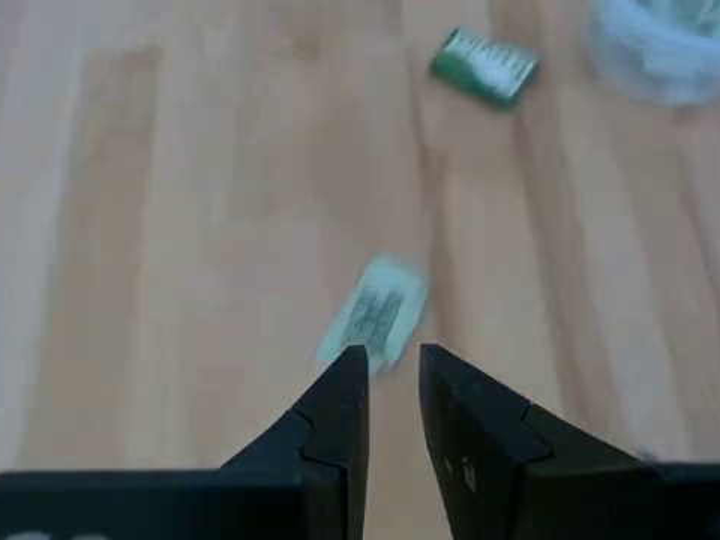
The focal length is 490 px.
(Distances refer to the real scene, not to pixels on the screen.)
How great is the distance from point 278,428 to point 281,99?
0.751ft

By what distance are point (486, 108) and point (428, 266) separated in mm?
91

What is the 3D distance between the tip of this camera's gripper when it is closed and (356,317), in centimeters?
11.1

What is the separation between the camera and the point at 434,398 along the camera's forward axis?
0.298 feet

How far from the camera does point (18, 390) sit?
0.221m

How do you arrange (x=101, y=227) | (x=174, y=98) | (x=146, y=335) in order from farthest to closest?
(x=174, y=98) > (x=101, y=227) > (x=146, y=335)

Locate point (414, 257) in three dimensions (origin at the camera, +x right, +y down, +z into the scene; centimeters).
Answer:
(2.5, -0.6, 22.9)

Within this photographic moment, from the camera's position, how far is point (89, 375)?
221 millimetres

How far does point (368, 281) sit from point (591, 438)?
0.537 feet

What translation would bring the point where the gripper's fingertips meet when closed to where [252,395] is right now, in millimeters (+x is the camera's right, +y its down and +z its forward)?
(-54, 35, 104)

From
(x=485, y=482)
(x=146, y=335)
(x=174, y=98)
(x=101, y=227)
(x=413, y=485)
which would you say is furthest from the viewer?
(x=174, y=98)

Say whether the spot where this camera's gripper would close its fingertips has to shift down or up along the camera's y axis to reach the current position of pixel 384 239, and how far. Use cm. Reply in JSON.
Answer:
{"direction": "up", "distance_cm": 3.5}

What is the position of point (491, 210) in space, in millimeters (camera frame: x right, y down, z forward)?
(62, -28, 233)

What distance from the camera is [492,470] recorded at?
66mm

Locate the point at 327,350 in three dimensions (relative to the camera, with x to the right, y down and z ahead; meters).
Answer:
(-0.015, 0.036, 0.217)

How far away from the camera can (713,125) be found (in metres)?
0.240

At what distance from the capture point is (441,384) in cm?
8.6

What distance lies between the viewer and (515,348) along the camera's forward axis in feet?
0.695

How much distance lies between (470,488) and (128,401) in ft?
0.620

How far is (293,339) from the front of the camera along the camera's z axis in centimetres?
22.0

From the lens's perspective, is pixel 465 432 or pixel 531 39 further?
pixel 531 39

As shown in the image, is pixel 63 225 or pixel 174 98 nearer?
pixel 63 225

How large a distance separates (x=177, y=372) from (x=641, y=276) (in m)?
0.213

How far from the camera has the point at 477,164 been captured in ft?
0.794

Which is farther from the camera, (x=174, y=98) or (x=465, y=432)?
(x=174, y=98)

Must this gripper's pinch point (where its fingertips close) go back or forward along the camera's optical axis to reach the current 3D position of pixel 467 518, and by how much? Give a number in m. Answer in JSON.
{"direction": "back", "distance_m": 0.033}

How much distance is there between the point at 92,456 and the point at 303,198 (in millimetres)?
153
